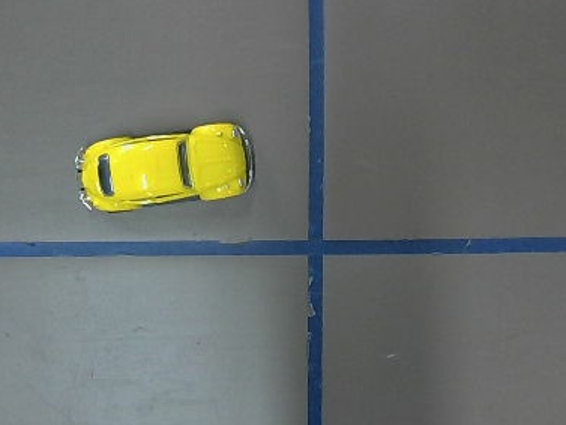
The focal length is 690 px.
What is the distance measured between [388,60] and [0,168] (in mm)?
265

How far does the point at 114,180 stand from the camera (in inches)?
16.97

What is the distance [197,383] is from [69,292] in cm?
10.7

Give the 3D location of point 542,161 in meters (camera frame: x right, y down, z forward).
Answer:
(0.170, -0.033, 0.470)

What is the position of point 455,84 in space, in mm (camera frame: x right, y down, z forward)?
(112, -83, 464)

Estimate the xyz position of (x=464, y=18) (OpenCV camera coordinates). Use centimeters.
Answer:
(11.7, -12.5, 46.1)

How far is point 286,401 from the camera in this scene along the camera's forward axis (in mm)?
473

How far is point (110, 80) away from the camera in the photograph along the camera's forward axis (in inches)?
17.85

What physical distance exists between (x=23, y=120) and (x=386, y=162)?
0.24 metres

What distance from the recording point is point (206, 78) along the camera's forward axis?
45.7 centimetres

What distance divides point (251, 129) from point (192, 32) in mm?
74

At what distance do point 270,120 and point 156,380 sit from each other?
0.19m

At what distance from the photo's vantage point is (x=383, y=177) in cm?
46.6

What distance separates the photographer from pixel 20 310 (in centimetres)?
46.0

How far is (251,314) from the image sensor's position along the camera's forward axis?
468mm

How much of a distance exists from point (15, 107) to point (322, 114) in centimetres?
20.2

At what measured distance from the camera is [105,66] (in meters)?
0.45

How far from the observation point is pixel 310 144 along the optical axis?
46.2 centimetres
